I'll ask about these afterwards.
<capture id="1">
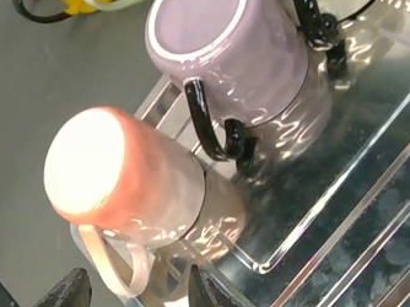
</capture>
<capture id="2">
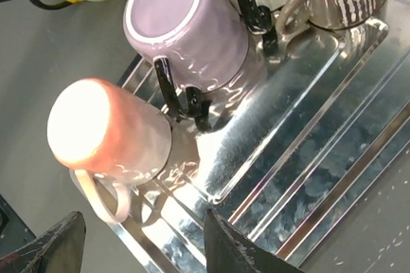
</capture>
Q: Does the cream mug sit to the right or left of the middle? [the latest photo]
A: left
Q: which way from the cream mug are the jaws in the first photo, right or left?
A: right
